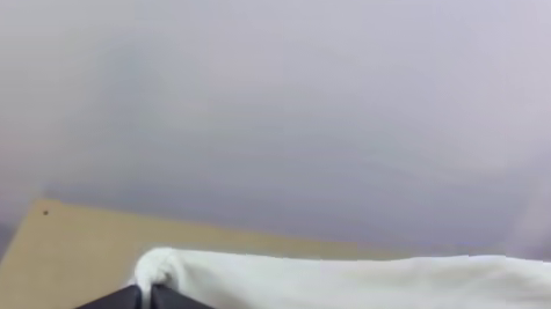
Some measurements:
<question>I'd like the distance from the camera to the spot at column 151, row 96. I need it in centimeters. Format: JSON</question>
<answer>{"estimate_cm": 45.4}</answer>
<question>I need to know: is the spot at column 414, row 94 nearer the camera than the spot at column 78, row 299 is? Format: JSON</question>
<answer>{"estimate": false}</answer>
<question>Can you measure the spot at column 151, row 96 to the spot at column 296, row 19, in centimeters? Format: JSON</question>
<answer>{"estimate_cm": 19.2}</answer>
<question>How far are the spot at column 78, row 299 and the spot at column 59, row 232 from each other, in centimeters? Format: JSON</question>
<answer>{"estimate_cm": 10.7}</answer>
<question>Tell me how far into the scene the spot at column 162, row 238 sits, measured from the camera. I need it in centimeters. Format: JSON</question>
<answer>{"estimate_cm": 47.0}</answer>
<question>Give me the depth of the spot at column 59, row 232. I need it in centimeters. Format: JSON</question>
<answer>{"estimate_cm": 43.8}</answer>
